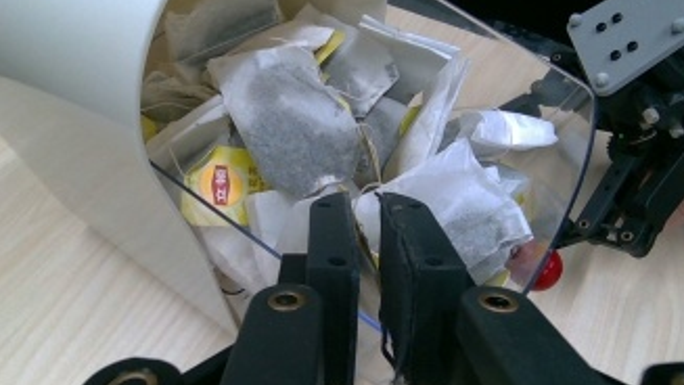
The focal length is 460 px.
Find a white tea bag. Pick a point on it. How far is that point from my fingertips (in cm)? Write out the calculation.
Where the fingertips would meet: pixel (365, 239), depth ≈ 11.4 cm
White tea bag: pixel (298, 126), depth ≈ 15.7 cm
Ahead = object depth − fingertip depth = 15.7 − 11.4 = 4.3 cm
Right of the fingertips ≈ -1.9 cm
Down from the fingertips ≈ -3.6 cm
Total distance = √(ahead² + right² + down²) = √(4.3² + (-1.9)² + (-3.6)²) = 5.9 cm
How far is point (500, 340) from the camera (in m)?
0.063
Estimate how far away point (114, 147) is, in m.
0.129
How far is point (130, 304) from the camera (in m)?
0.278
